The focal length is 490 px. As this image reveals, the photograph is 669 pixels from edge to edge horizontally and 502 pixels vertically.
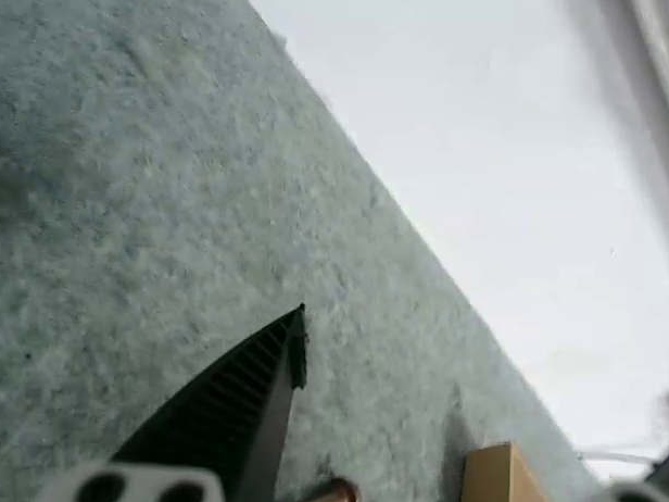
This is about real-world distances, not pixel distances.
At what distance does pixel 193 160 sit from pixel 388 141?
0.230m

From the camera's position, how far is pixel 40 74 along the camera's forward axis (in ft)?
0.693

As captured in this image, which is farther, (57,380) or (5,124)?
(5,124)

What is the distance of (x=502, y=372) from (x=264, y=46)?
41.7cm

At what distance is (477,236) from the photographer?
1.647ft

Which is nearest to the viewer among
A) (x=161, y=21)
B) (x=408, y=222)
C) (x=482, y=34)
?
(x=161, y=21)

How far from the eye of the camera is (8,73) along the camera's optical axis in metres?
0.199

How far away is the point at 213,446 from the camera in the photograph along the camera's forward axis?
8.6 centimetres

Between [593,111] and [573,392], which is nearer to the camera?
[593,111]

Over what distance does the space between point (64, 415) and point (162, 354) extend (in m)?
0.046

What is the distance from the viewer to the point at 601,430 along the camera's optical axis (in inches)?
25.92

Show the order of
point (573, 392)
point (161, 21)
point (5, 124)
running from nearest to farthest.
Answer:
point (5, 124) < point (161, 21) < point (573, 392)

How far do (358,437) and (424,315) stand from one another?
0.548ft

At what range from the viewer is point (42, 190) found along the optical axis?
0.626 feet

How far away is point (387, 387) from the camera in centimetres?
34.0

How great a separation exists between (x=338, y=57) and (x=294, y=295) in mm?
226

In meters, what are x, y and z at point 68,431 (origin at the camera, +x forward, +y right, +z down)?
(0.165, -0.090, 0.061)

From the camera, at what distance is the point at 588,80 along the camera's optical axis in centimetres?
39.6

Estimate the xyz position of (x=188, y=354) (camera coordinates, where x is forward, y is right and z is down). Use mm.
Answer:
(216, -65, 46)

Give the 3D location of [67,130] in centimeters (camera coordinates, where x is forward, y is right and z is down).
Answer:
(21.1, -11.5, -5.2)

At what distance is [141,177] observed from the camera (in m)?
0.234

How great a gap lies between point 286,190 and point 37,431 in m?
0.213

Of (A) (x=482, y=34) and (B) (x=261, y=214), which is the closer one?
(B) (x=261, y=214)
